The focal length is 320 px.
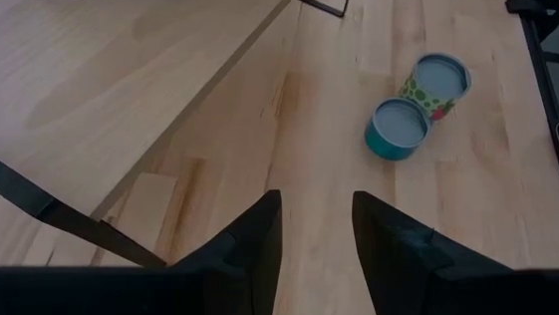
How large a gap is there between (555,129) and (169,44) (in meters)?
0.43

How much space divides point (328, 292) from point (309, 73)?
25.6cm

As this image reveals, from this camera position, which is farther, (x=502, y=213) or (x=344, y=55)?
(x=344, y=55)

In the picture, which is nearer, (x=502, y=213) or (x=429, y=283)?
(x=429, y=283)

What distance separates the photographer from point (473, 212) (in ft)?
1.08

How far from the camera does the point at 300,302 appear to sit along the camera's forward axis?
0.936 feet

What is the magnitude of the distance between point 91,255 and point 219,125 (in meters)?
0.18

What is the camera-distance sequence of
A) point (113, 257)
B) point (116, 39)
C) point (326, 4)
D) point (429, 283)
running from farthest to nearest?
point (326, 4) > point (113, 257) > point (116, 39) > point (429, 283)

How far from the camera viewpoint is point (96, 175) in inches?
7.09

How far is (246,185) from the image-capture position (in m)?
0.33

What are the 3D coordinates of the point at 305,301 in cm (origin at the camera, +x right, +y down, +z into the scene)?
(2.3, 12.7, 28.6)

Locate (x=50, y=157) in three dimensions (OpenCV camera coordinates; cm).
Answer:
(-12.5, 0.0, 18.0)

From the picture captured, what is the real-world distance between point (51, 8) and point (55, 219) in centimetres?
17.5

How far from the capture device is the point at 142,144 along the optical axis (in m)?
0.19

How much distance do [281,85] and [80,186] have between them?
0.877ft

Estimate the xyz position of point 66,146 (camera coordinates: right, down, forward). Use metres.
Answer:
(-0.119, -0.006, 0.184)

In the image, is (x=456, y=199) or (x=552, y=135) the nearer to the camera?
(x=456, y=199)

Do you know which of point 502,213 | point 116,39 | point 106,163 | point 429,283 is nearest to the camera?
point 429,283

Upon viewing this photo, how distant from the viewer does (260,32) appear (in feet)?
0.82

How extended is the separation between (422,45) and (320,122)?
202 mm

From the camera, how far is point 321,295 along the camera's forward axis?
0.948ft

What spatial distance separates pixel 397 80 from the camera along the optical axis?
0.41 metres

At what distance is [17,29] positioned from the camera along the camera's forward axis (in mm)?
226
